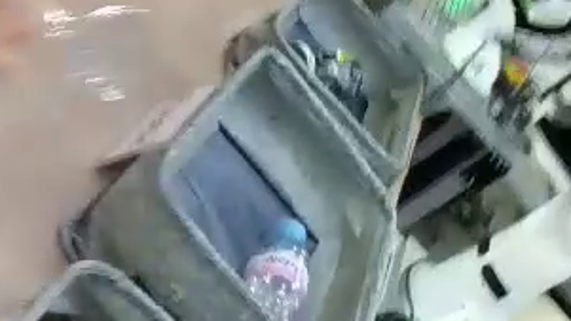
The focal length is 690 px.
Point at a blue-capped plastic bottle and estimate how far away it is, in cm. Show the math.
Location: (276, 276)
Endpoints: (253, 257), (308, 282)
Apparent size = √((308 - 253)² + (282 - 257)²) = 60 px
Real size ≈ 5.1 cm
Depth = focal length · real size / apparent size = 690 · 5.1 / 60 = 58.6 cm
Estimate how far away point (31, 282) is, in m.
0.448
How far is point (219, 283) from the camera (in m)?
0.445
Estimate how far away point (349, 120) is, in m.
0.737
